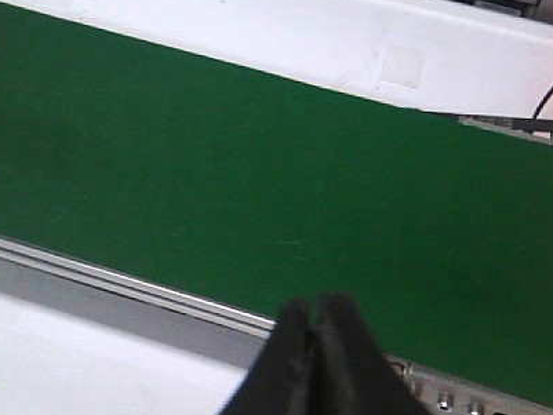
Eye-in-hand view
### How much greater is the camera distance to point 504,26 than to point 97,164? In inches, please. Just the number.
6.6

